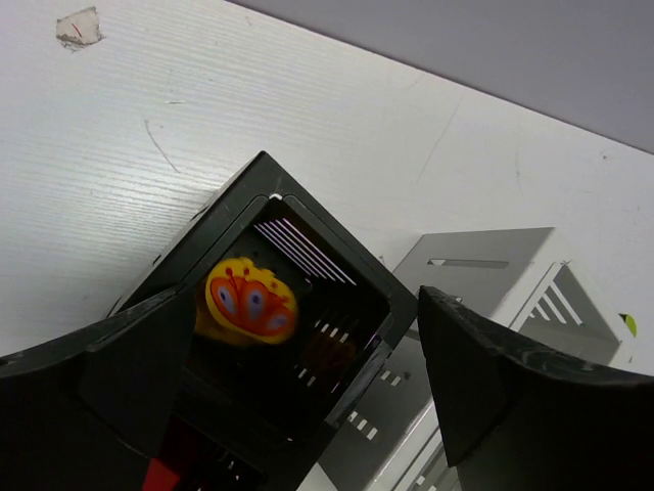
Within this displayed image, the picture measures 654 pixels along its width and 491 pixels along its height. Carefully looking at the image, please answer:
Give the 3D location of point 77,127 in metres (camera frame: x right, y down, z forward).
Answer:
(-0.154, -0.078, 0.253)

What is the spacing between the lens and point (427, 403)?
200 mm

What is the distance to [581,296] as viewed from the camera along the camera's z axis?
24.4cm

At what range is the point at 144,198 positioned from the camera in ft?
0.879

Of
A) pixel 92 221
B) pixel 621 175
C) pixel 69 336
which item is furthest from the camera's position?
pixel 621 175

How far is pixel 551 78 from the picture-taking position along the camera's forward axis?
1.118ft

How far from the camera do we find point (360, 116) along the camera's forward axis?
0.327 meters

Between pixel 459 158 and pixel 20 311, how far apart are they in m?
0.355

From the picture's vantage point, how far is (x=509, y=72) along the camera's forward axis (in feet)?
1.115

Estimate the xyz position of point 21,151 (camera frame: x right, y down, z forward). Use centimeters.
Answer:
(-18.2, -5.9, 24.2)

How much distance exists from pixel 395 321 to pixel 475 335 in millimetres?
96

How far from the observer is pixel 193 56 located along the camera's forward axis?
10.97 inches

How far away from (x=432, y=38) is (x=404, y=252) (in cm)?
17.0

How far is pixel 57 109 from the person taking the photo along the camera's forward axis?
0.817 feet

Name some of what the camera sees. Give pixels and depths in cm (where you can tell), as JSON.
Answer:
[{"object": "black container", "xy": [337, 230], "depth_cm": 17.9}, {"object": "orange-yellow lego", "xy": [250, 299]}]

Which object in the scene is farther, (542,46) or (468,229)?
(468,229)

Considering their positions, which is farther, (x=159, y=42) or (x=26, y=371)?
(x=159, y=42)

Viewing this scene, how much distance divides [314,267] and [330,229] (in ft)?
0.203
